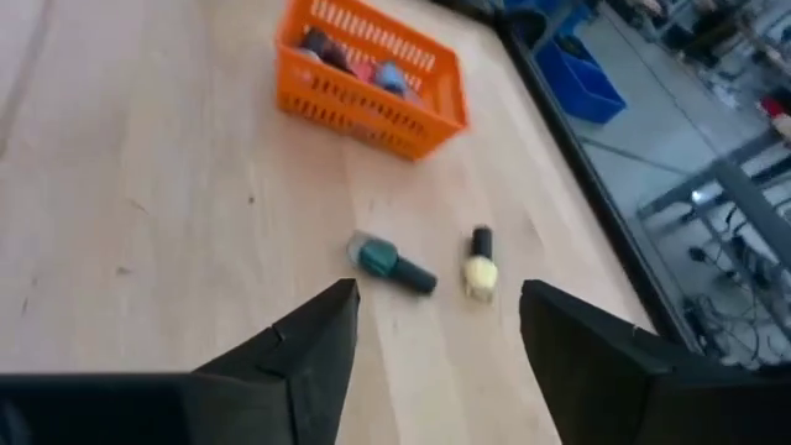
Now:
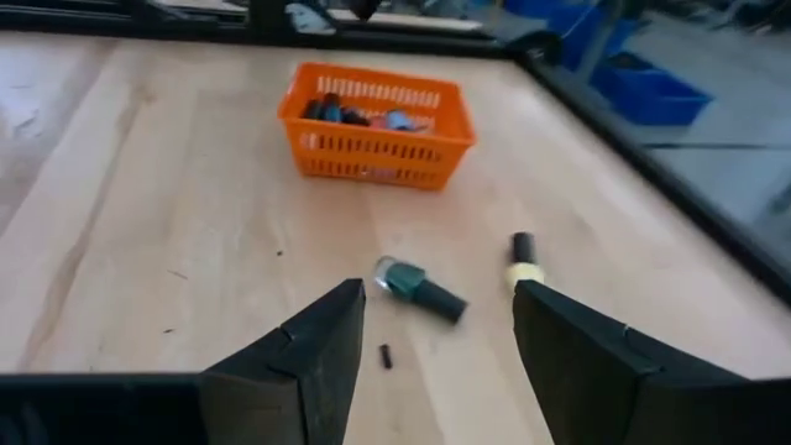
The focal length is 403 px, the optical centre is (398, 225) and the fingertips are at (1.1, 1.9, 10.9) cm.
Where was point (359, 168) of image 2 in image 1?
[344, 120]
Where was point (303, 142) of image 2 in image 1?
[294, 77]
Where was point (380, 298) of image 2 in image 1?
[350, 269]
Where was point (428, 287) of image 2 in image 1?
[401, 268]
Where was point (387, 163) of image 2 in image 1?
[374, 123]
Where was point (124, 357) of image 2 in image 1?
[64, 297]
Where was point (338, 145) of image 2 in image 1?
[331, 91]
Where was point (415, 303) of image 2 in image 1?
[385, 280]
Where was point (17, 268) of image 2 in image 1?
out of view
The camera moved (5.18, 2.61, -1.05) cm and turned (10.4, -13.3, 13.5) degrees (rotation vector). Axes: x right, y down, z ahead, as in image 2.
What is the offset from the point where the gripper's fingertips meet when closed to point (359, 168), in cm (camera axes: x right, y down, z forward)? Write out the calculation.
Same point in image 1: (344, 120)
Lens distortion: small
Corrected for the turn = (344, 120) rotated by (-10.4, 13.3, -13.5) degrees = (424, 200)
Parallax in x = 424 − 359 = 65 px
Pixels from centre = 424 − 398 = 26 px
Depth = (focal length × move right − pixels from centre × move ahead) ÷ parallax = (403 × 5.18 − 26 × (-1.05)) ÷ 65 = (2087.54 − (-27.3)) ÷ 65 = 2114.84 ÷ 65 = 32.5 cm
Right of the camera = (x − centre x) × depth ÷ focal length = (359 − 398) × 32.5 ÷ 403 = -3.1 cm
Down from the camera = (y − centre y) × depth ÷ focal length = (168 − 225) × 32.5 ÷ 403 = -4.6 cm
Offset = (right, down, depth) − fingertips = (-3.1, -4.6, 32.5) − (1.1, 1.9, 10.9) = (-4.2, -6.5, 21.6) cm
If I closed now, would that point be between the fingertips? no
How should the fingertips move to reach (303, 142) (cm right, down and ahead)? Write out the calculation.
Same point in image 1: (294, 77)
Lens distortion: small
Corrected for the turn = (294, 77) rotated by (-10.4, 13.3, -13.5) degrees = (371, 174)
Parallax in x = 371 − 303 = 68 px
Pixels from centre = 371 − 398 = -27 px
Depth = (focal length × move right − pixels from centre × move ahead) ÷ parallax = (403 × 5.18 − (-27) × (-1.05)) ÷ 68 = (2087.54 − 28.35) ÷ 68 = 2059.19 ÷ 68 = 30.3 cm
Right of the camera = (x − centre x) × depth ÷ focal length = (303 − 398) × 30.3 ÷ 403 = -7.1 cm
Down from the camera = (y − centre y) × depth ÷ focal length = (142 − 225) × 30.3 ÷ 403 = -6.2 cm
Offset = (right, down, depth) − fingertips = (-7.1, -6.2, 30.3) − (1.1, 1.9, 10.9) = (-8.2, -8.1, 19.4) cm
If I closed now, would that point be between the fingertips? no
